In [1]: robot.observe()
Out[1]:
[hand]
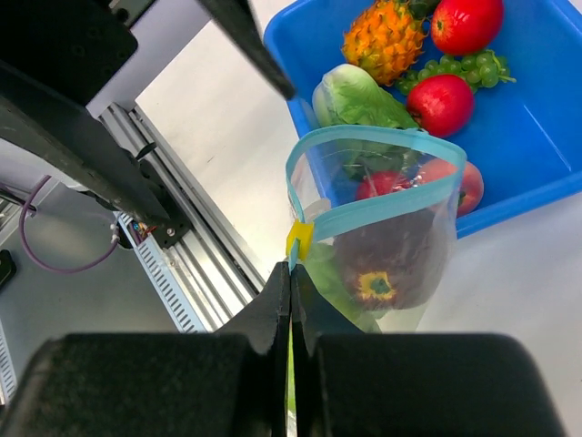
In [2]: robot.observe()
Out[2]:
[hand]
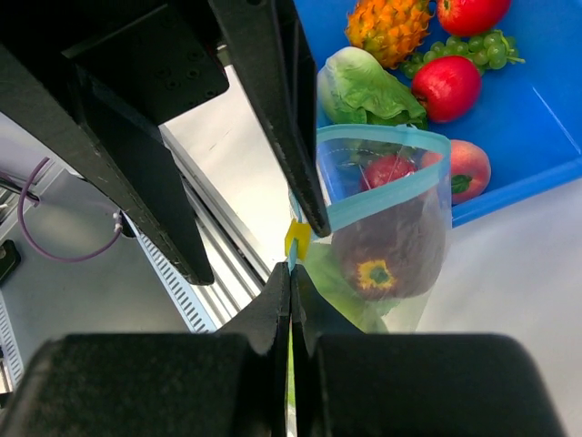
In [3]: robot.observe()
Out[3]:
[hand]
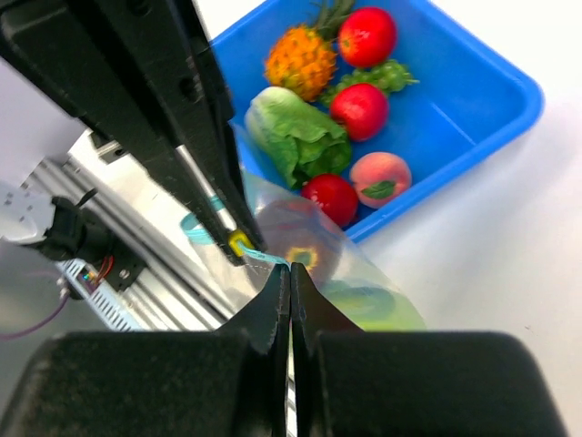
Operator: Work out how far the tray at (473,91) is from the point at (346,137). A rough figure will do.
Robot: 167 millimetres.
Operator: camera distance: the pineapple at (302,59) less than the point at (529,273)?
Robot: No.
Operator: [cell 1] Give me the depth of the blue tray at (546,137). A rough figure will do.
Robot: 438 millimetres.
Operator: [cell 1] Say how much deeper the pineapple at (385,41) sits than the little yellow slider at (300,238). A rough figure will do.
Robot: 328 millimetres.
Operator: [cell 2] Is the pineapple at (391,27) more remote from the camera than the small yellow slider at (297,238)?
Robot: Yes.
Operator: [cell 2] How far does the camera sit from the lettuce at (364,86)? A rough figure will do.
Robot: 421 millimetres.
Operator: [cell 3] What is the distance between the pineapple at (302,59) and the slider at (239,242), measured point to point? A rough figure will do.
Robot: 425 millimetres.
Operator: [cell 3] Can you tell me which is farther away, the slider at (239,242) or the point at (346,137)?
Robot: The point at (346,137).
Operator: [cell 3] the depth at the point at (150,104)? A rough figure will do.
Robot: 139 millimetres.
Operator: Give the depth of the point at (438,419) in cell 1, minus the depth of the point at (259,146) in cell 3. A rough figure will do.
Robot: -493 millimetres.
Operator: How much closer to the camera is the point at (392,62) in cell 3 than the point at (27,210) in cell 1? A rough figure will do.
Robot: 269 millimetres.
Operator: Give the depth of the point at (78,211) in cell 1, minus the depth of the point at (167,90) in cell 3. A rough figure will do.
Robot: 600 millimetres.
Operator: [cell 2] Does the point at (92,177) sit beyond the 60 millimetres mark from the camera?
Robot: Yes.
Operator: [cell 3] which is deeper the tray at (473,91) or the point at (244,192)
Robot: The tray at (473,91).
